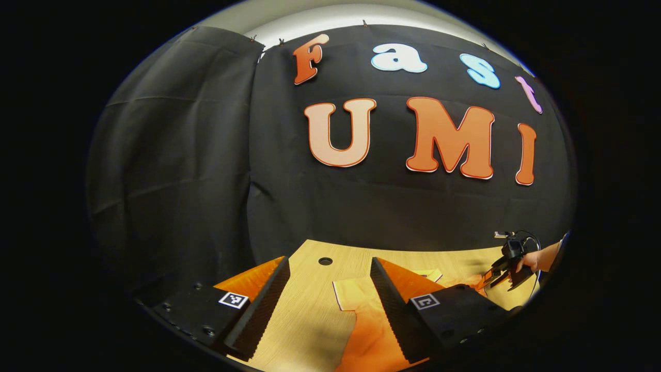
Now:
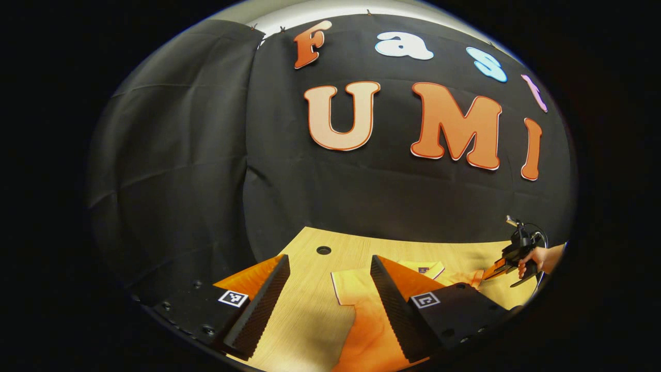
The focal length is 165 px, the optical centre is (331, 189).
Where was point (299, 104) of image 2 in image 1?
[300, 120]
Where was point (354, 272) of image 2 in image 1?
[355, 281]
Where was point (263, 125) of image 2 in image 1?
[266, 141]
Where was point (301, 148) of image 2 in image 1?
[302, 164]
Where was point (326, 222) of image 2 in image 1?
[328, 235]
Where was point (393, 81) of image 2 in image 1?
[388, 97]
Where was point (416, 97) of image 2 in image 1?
[410, 112]
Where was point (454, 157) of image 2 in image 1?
[448, 169]
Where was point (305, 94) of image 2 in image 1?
[306, 111]
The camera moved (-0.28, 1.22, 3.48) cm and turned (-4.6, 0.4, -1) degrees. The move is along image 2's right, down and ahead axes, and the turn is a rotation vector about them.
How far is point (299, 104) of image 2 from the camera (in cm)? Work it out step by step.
In image 1: (300, 120)
Lens distortion: too large to triangulate
Estimated depth ≈ 57.9 cm
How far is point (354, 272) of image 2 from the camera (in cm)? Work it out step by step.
In image 1: (355, 281)
Lens distortion: too large to triangulate
Estimated depth ≈ 46.2 cm
